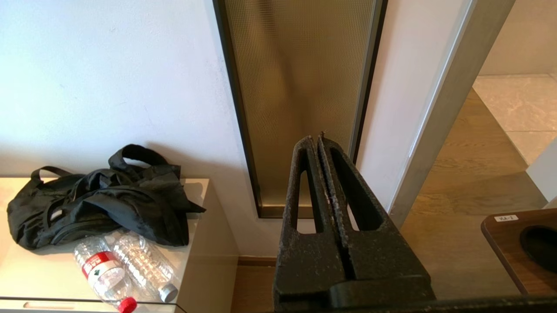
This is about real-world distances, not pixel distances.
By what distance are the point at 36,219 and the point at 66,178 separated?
129mm

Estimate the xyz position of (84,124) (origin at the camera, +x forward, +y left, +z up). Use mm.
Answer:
(687, 485, 84)

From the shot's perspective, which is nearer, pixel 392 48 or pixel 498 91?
pixel 392 48

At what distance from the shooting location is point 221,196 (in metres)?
0.86

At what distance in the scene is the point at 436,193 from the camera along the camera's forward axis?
135.1cm

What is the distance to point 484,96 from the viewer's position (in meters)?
1.77

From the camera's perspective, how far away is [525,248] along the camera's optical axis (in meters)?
0.46

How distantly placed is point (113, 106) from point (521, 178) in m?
1.78

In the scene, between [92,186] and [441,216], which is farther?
[441,216]

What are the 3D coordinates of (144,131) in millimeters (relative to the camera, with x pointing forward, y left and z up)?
(687, 333, 67)

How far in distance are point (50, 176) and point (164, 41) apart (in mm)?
638

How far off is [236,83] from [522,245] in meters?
0.58

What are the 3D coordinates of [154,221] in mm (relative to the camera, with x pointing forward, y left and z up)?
(619, 278, -142)

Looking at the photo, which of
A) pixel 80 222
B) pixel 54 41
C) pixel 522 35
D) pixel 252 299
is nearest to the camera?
pixel 54 41

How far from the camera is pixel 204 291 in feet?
2.51

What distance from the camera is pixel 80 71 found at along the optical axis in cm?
57.8

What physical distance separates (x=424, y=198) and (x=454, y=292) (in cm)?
41.9

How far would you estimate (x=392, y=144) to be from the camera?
59.6 cm

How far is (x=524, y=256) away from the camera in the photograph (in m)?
0.46

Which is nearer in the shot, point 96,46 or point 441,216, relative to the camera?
point 96,46

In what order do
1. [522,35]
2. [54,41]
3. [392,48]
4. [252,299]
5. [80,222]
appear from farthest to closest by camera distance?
1. [522,35]
2. [252,299]
3. [80,222]
4. [54,41]
5. [392,48]

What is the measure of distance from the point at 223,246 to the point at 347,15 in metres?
0.78

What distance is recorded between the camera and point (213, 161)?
746 mm
